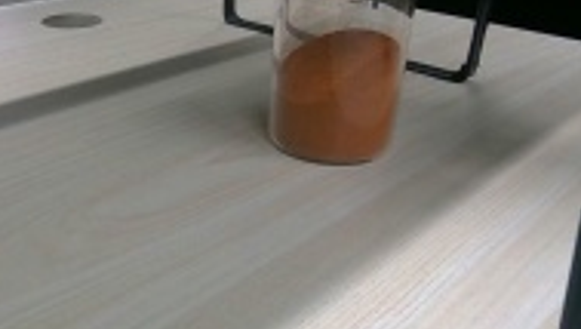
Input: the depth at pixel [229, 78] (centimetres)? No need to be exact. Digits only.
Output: 45
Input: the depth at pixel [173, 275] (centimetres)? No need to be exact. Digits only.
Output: 24
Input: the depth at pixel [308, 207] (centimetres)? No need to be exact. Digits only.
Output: 30
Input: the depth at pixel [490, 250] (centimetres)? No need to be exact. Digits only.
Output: 28
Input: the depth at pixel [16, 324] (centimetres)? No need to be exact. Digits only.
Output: 21
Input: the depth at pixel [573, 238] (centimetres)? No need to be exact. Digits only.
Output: 30
